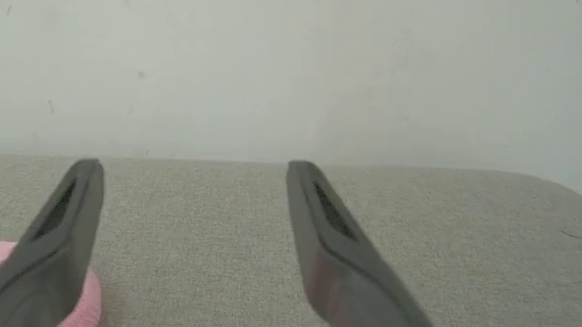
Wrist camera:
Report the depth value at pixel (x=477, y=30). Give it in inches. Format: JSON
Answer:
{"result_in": 21.6}
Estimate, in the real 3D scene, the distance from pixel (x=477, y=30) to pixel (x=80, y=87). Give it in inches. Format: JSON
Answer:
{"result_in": 18.1}
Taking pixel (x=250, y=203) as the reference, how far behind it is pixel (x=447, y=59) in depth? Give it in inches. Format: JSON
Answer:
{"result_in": 6.0}
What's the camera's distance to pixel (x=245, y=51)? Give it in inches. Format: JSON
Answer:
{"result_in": 21.5}
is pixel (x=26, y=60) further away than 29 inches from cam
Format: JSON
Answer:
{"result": false}
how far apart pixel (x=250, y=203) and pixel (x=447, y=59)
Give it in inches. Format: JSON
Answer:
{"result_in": 11.7}
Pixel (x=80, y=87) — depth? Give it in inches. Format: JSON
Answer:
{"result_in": 22.1}
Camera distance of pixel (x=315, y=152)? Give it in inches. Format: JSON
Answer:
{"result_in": 24.6}
